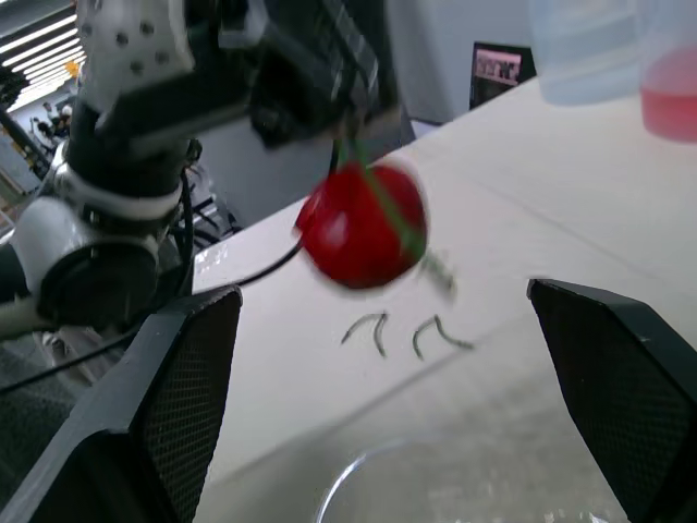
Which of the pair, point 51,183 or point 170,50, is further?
point 51,183

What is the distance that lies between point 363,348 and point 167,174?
226 millimetres

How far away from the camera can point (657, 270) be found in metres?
0.322

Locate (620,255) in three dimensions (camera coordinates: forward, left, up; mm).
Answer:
(349, -225, 6)

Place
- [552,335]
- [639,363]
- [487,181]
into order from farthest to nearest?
1. [487,181]
2. [552,335]
3. [639,363]

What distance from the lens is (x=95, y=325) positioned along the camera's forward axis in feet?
0.826

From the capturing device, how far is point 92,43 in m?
0.174

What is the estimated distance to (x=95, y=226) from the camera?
9.04 inches

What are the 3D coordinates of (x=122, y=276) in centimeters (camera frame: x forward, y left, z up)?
(23.9, 12.7, -0.7)

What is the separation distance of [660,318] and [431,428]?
24.7cm

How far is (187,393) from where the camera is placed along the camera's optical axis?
69 millimetres

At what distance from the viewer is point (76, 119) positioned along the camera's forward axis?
207mm

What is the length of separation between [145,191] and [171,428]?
19.6 cm

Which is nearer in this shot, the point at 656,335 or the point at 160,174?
the point at 656,335

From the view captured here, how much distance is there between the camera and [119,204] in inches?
8.92

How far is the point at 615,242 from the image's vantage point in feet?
1.192

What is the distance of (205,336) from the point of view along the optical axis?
7.7cm

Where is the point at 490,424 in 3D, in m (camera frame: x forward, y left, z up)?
(0.277, -0.093, -0.106)

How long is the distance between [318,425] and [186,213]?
18.9 cm

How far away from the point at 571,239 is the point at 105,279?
0.373m

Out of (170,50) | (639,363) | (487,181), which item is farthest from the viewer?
(487,181)

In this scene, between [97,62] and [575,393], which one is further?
[97,62]

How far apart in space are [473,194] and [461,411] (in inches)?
11.87
